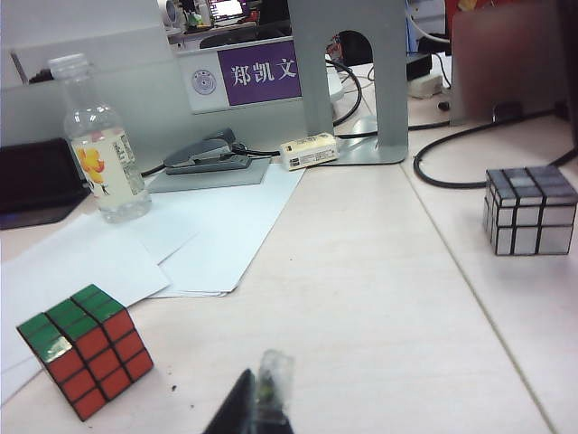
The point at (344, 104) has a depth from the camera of 84.4 centimeters.
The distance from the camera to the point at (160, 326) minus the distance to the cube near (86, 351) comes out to 8.1 centimeters.
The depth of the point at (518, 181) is 35.0 centimeters.
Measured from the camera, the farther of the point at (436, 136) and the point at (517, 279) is the point at (436, 136).
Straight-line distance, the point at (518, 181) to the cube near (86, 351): 35.6 centimeters.
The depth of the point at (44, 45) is 76.6 centimeters.
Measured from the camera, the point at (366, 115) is 76.5 centimeters away.
